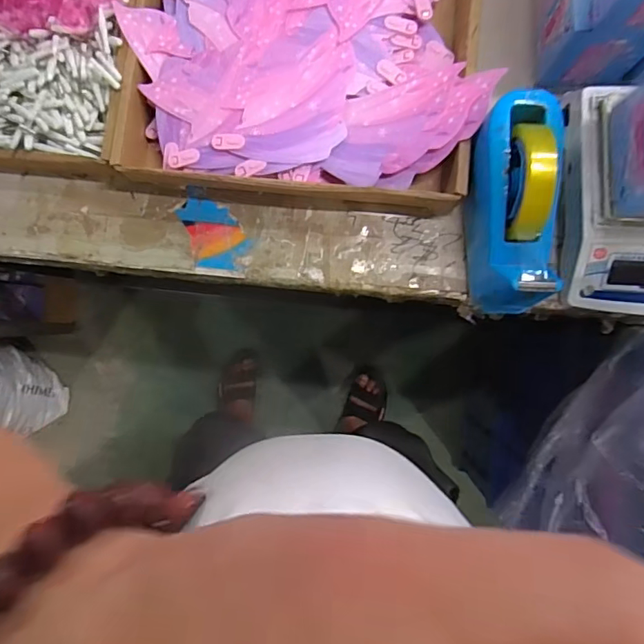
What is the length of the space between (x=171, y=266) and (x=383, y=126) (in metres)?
0.286

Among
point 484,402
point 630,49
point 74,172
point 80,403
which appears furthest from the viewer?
point 80,403

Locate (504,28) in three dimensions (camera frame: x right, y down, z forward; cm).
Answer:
(21.7, -35.2, 59.5)

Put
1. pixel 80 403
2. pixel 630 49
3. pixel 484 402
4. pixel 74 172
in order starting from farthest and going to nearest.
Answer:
pixel 80 403
pixel 484 402
pixel 74 172
pixel 630 49

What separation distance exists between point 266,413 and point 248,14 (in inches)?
37.62

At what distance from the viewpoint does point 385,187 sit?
544mm

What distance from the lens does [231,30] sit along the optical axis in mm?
536

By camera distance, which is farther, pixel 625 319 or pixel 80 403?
pixel 80 403

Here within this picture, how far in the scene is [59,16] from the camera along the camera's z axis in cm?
52.8

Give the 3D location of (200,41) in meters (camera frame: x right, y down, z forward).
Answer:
(-0.138, -0.319, 0.538)

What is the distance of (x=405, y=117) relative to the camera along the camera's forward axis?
1.730 feet

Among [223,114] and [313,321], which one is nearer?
[223,114]

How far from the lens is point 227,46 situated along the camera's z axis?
53.6cm

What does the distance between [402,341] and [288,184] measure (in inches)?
31.87

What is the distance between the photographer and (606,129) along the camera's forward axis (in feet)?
1.627

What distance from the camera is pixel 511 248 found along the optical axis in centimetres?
48.8

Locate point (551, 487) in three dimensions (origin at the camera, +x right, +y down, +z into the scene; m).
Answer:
(0.241, 0.173, 0.584)

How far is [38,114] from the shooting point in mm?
531

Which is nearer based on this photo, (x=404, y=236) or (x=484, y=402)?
(x=404, y=236)

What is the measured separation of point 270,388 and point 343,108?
883 mm

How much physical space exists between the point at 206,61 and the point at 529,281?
41.0 cm

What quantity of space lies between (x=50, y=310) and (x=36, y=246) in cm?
66.5
